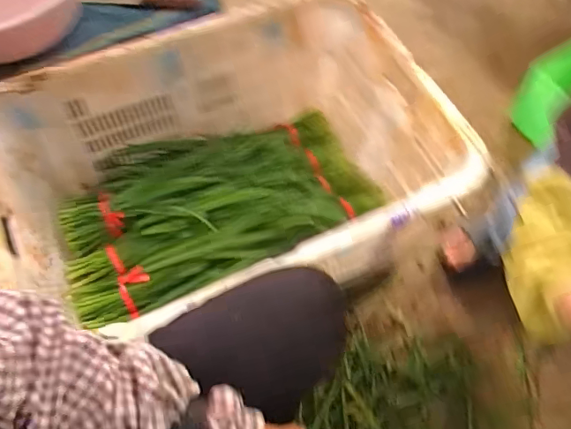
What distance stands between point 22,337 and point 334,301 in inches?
12.64

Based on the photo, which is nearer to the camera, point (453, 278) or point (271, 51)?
point (271, 51)

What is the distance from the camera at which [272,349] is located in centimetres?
56.9

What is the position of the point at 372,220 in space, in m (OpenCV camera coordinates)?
(0.115, 0.008, 0.646)

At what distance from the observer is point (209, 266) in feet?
2.663

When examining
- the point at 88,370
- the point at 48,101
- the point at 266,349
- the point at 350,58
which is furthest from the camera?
the point at 350,58

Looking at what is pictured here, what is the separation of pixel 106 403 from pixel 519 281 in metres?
0.455

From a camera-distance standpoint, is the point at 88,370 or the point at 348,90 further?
the point at 348,90

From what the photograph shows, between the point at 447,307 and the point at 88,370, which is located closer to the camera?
the point at 88,370

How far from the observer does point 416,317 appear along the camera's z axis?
3.127 feet

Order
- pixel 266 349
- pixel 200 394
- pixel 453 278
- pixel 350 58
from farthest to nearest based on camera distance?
1. pixel 453 278
2. pixel 350 58
3. pixel 266 349
4. pixel 200 394

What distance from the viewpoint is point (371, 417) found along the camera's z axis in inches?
32.78

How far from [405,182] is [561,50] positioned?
52.5 cm

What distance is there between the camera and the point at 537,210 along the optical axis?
1.872ft

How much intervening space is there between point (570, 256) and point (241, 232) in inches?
19.21

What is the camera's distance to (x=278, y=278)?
0.569 metres

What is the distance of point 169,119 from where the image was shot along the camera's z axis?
3.098ft

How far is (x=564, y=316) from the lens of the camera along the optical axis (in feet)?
1.650

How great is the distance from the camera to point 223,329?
0.557 m

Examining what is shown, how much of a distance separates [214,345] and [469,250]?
2.014 feet

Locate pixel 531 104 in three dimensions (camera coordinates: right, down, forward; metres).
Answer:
(0.512, -0.227, 1.036)

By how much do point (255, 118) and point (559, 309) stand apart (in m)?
0.707

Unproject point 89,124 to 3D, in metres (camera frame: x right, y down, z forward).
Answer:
(-0.341, -0.156, 0.867)
